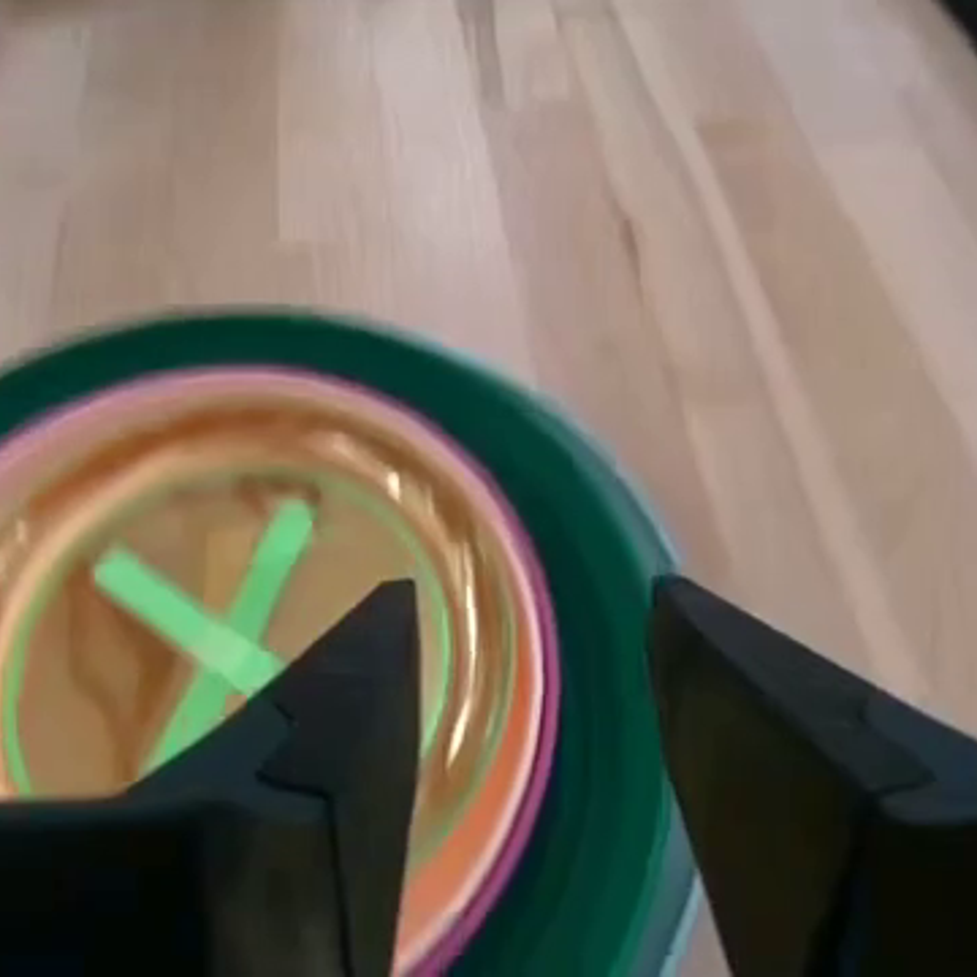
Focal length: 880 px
Prompt: In image terms, is the green plate @ (x=584, y=918) left of the end effector?
Response: No.

Prompt: How far is the green plate @ (x=584, y=918) displaced vertically from the end effector's aim, in the end effector frame? (in centimetres)
Response: The green plate @ (x=584, y=918) is 10.3 centimeters down.

Prompt: Teleop check — nudging the hand 10 centimeters forward, would it still be short of the green plate @ (x=584, y=918)?
Response: No.

